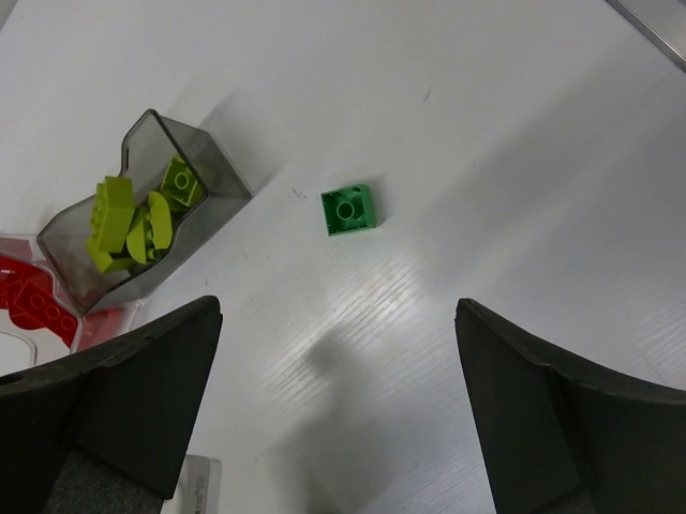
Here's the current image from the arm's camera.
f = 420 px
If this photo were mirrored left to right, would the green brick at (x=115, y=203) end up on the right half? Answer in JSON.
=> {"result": "yes"}
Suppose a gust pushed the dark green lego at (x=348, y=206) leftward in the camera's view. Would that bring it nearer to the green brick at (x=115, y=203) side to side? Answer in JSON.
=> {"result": "yes"}
